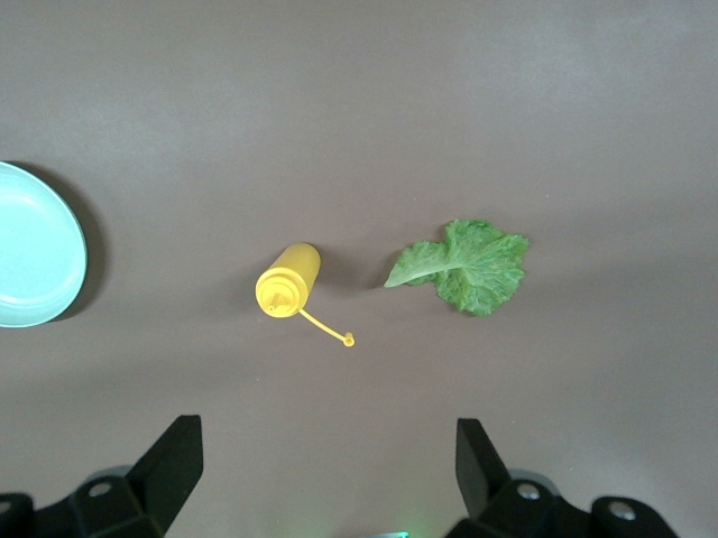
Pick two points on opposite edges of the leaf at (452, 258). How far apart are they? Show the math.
True size ≈ 14.0 cm
Opposite edges: (410, 245), (519, 280)
Size in pixels = √((519 − 410)² + (280 − 245)²) = 114 px
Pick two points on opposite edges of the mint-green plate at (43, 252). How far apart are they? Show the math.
True size ≈ 16.8 cm
Opposite edges: (43, 183), (43, 322)
Size in pixels = 322 − 183 = 139 px
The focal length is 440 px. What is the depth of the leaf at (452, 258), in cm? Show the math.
Depth = focal length × true size ÷ size in pixels = 440 × 14.0 ÷ 114 = 54.0 cm
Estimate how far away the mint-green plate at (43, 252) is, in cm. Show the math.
Depth = focal length × true size ÷ size in pixels = 440 × 16.8 ÷ 139 = 53.2 cm
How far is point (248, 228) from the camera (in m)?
0.518
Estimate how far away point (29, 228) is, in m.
0.508
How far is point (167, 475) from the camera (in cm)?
12.3
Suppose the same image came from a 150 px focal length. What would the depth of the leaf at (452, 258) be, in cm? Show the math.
Depth = focal length × true size ÷ size in pixels = 150 × 14.0 ÷ 114 = 18.4 cm
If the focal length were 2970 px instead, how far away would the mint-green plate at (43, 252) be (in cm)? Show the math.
Depth = focal length × true size ÷ size in pixels = 2970 × 16.8 ÷ 139 = 359.0 cm
